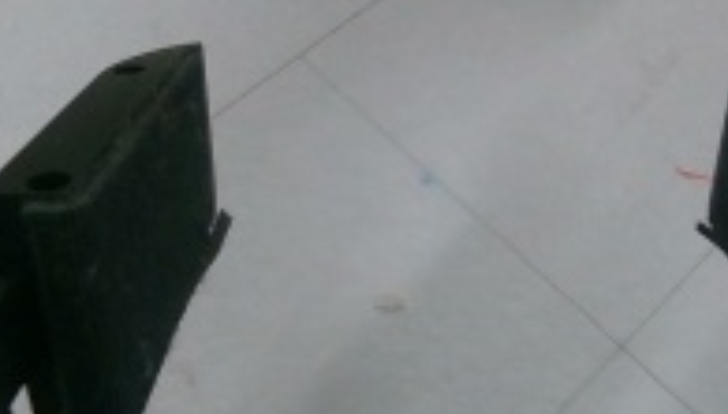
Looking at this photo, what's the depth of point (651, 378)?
The camera is 14.4 centimeters from point (651, 378).
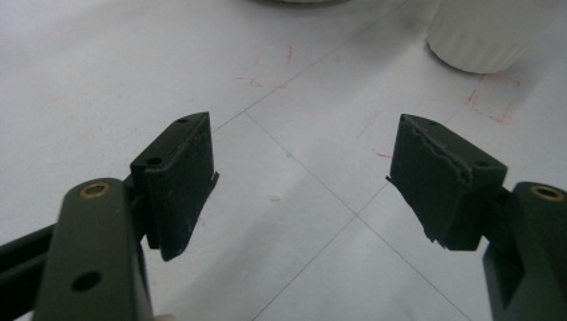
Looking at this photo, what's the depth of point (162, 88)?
The camera is 19.1 centimeters from point (162, 88).
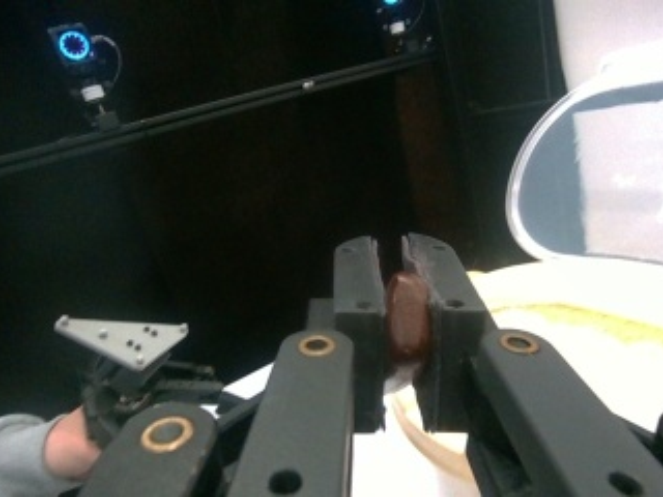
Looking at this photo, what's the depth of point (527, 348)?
The camera is 6.9 centimeters from point (527, 348).
